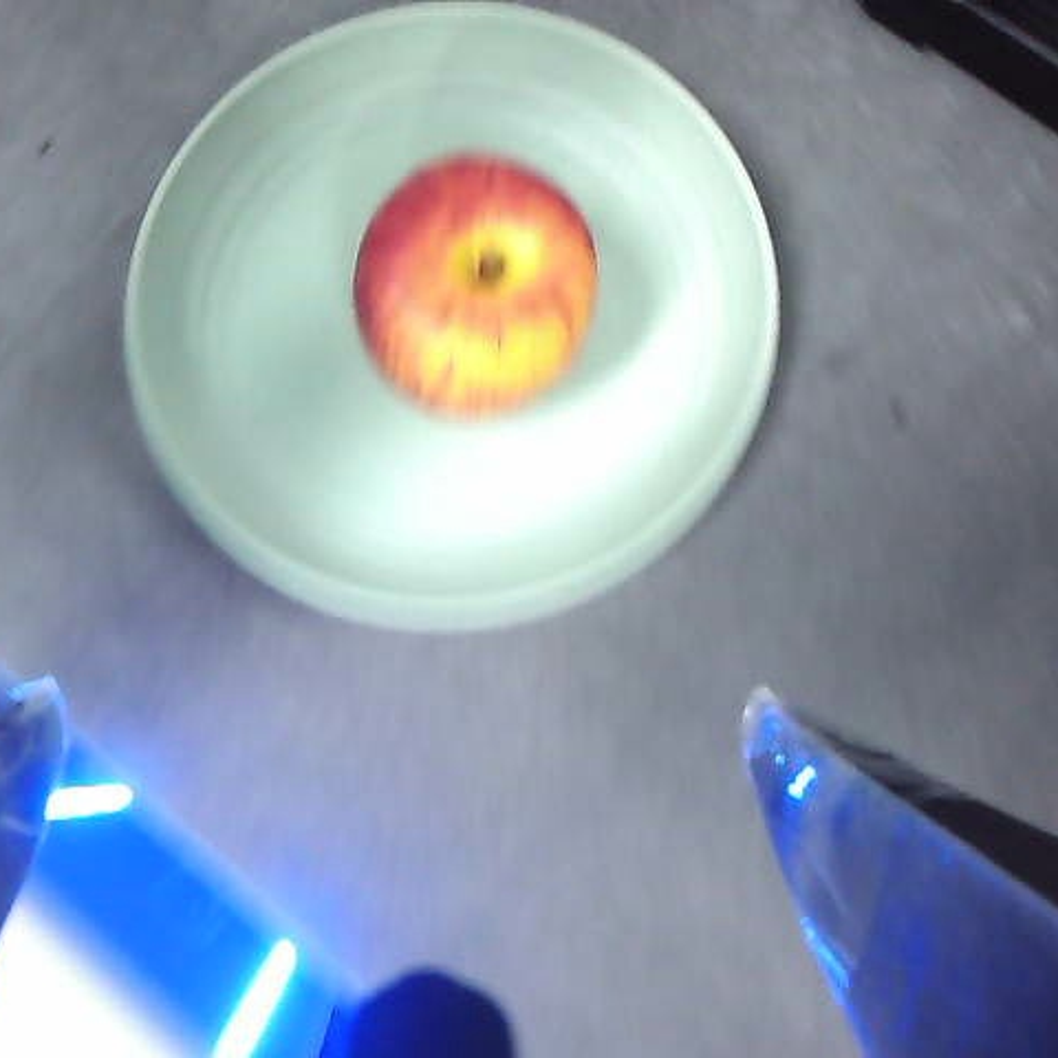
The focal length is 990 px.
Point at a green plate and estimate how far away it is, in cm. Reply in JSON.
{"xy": [386, 512], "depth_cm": 32.4}
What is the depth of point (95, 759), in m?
0.33
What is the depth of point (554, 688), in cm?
31.5
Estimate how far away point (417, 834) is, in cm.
31.3
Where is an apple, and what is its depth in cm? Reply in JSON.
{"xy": [474, 263], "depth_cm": 26.0}
